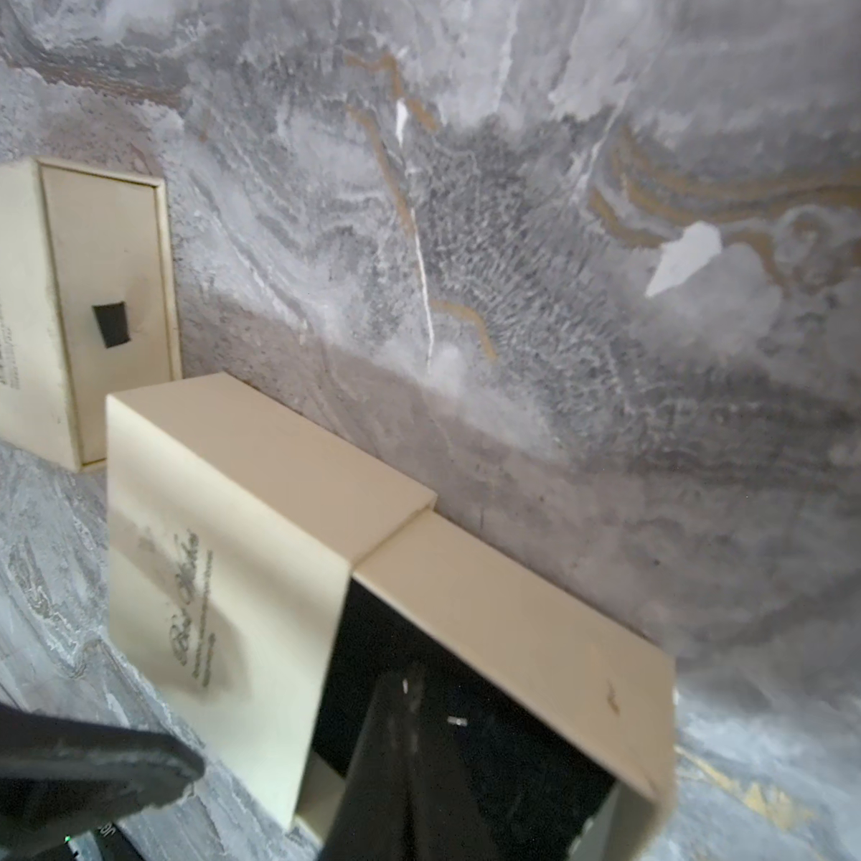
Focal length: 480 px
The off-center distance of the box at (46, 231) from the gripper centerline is 9.4 cm to the left.
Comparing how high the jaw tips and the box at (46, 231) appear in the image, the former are lower.
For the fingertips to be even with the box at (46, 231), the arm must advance 6.8 cm.
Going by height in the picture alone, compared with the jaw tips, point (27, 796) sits lower.
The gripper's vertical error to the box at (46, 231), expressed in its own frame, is 7.4 cm up.
